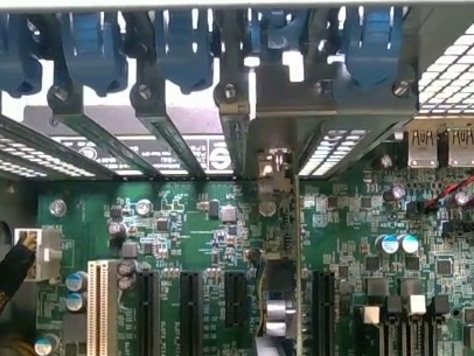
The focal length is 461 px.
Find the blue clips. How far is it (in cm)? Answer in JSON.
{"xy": [173, 48], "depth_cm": 9.7}
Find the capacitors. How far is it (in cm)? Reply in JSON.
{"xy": [397, 243], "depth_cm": 21.0}
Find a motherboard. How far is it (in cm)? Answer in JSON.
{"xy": [427, 275], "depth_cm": 21.5}
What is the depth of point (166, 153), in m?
0.167
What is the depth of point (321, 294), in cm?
21.2
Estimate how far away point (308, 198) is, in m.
0.219
